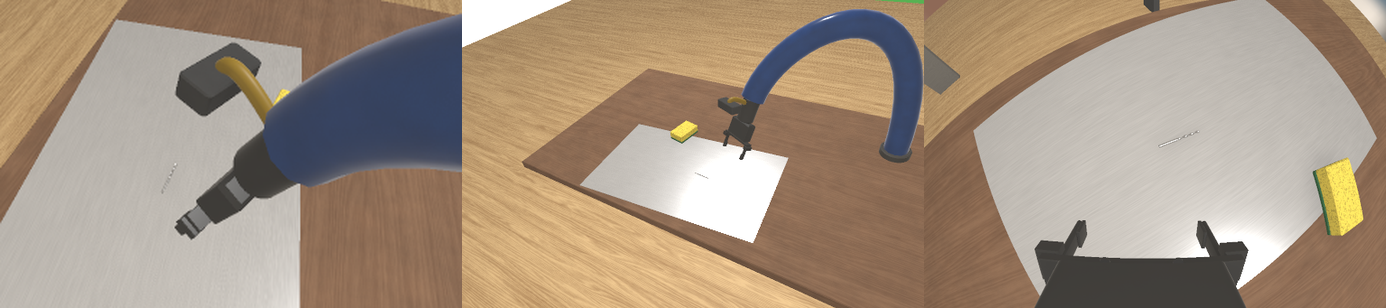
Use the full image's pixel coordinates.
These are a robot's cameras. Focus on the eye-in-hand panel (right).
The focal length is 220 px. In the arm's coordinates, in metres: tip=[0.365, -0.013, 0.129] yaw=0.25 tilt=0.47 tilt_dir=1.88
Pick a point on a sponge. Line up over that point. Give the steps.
Sponge: at (1338, 196)
Where the gripper would land: (1143, 225)
Error right in the picture ≈ 0.237 m
Error up in the picture ≈ 0.022 m
Picture right, in the arm's axes = (cos(yaw), sin(yaw)) = (cos(0.25), sin(0.25)) = (0.969, 0.247)
Picture up, in the arm's axes = (-sin(yaw), cos(yaw)) = (-0.247, 0.969)
Move = error right × picture right + error up × picture up = 0.237 × (0.969, 0.247) + 0.022 × (-0.247, 0.969) = (0.224, 0.080) m
Goal = tip + move = (0.365, -0.013) + (0.224, 0.080) = (0.589, 0.067) m
Distance to move = √(0.224² + 0.080²) = 0.238 m
Lined up already (within 0.02 m)? 0.238 ≥ 0.02, so no
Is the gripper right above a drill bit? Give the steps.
Drill bit: at (1177, 139)
Where the gripper would land: (1143, 225)
Error right in the picture ≈ 0.037 m
Error up in the picture ≈ 0.093 m
Picture right, in the arm's axes = (cos(yaw), sin(yaw)) = (cos(0.25), sin(0.25)) = (0.969, 0.247)
Picture up, in the arm's axes = (-sin(yaw), cos(yaw)) = (-0.247, 0.969)
Move = error right × picture right + error up × picture up = 0.037 × (0.969, 0.247) + 0.093 × (-0.247, 0.969) = (0.013, 0.099) m
Goal = tip + move = (0.365, -0.013) + (0.013, 0.099) = (0.378, 0.086) m
Distance to move = √(0.013² + 0.099²) = 0.100 m
Lined up (within 0.02 m)? 0.100 ≥ 0.02, so no
